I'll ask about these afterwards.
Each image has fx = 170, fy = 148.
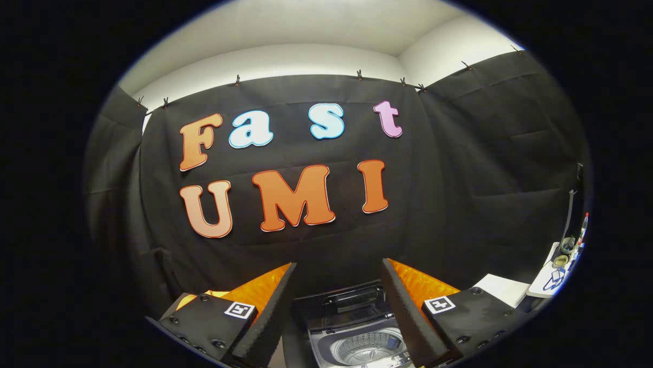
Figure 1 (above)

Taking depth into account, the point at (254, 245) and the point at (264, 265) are 13 centimeters apart.
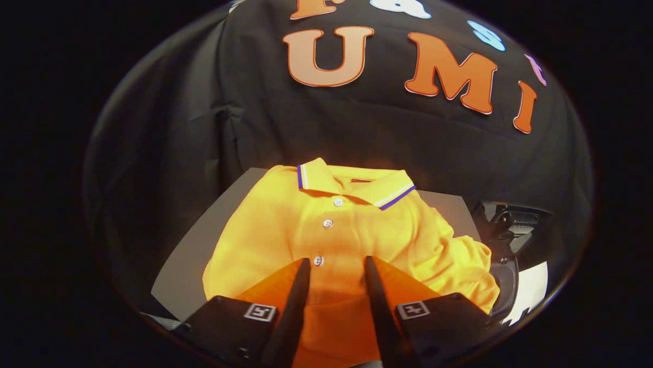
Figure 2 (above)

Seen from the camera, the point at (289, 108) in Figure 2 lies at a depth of 62 centimeters.
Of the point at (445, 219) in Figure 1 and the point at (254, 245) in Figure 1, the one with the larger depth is the point at (445, 219) in Figure 1.
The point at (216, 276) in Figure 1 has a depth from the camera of 68 centimeters.
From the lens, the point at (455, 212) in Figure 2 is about 23 centimeters away.
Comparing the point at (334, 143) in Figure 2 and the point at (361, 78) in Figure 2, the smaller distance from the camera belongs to the point at (361, 78) in Figure 2.
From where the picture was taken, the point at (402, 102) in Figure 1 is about 107 centimeters away.
